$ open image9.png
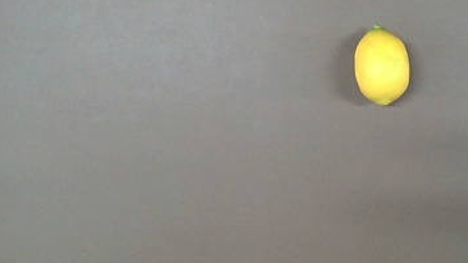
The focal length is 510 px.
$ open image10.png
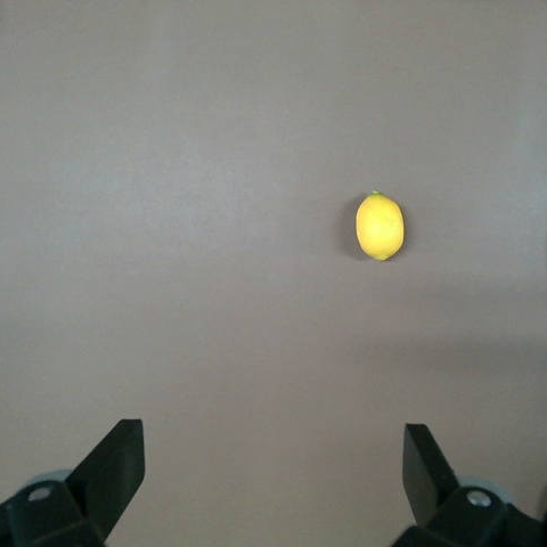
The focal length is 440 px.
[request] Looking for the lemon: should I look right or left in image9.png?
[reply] Right
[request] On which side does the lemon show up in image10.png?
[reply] Right
